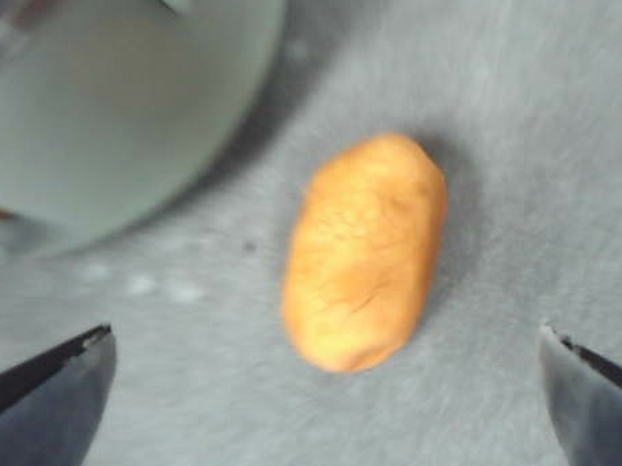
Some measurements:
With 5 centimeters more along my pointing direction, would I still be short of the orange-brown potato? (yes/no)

yes

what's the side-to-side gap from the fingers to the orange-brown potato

right 1.0 centimeters

